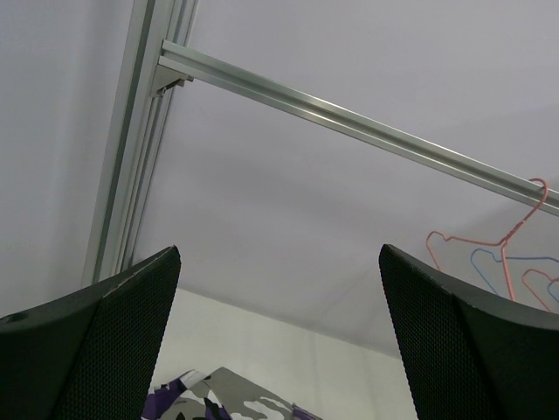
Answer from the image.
Tell me how far the end effector's fingertips are from the dark patterned garment located at column 220, row 395. I need it in inches. Format: JSON
=> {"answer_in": 17}
